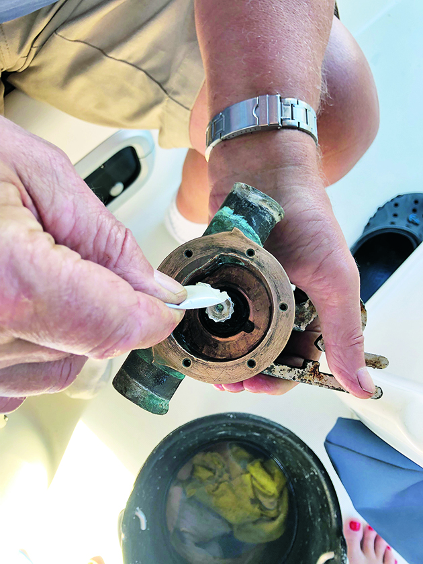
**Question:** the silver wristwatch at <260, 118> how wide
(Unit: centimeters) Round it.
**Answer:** Probably around 2 cm.

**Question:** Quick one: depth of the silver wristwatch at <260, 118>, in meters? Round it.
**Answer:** It's about 0.34 m away.

